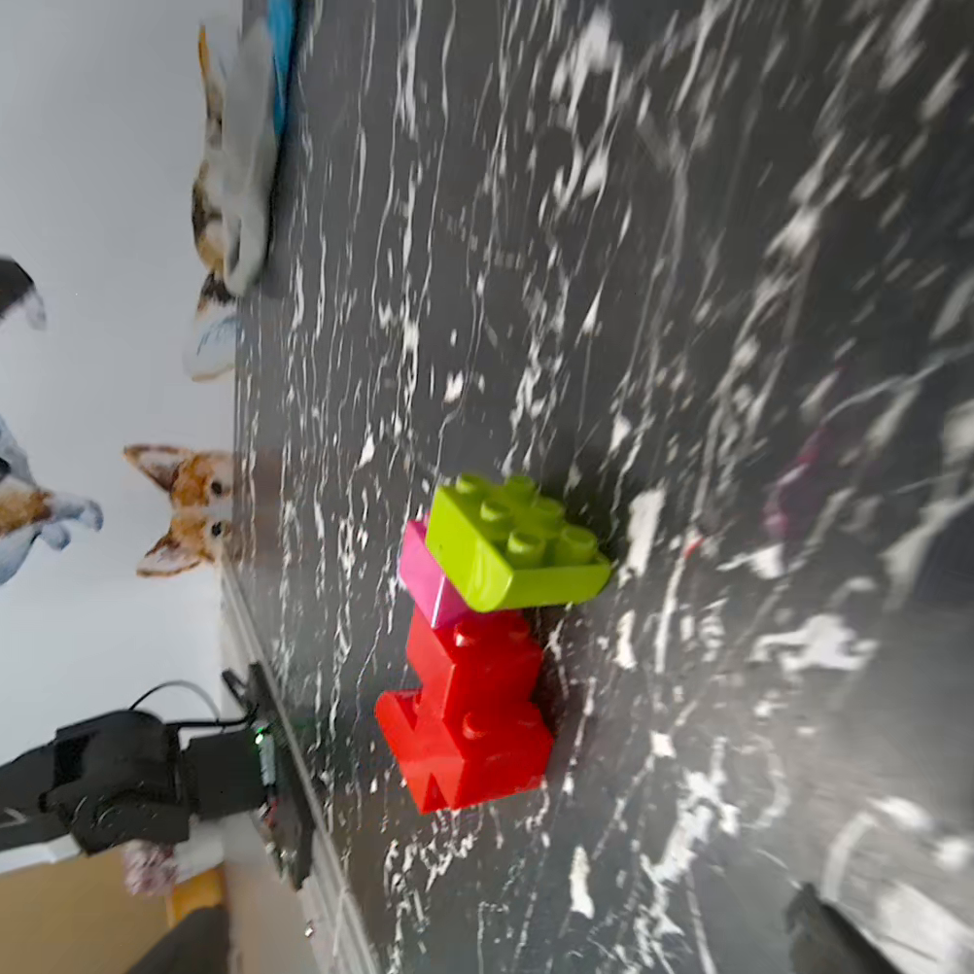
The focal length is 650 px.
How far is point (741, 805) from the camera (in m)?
0.140
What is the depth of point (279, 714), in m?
0.534
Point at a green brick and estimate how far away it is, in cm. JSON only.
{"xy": [510, 551], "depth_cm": 16.2}
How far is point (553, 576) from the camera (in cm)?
16.5
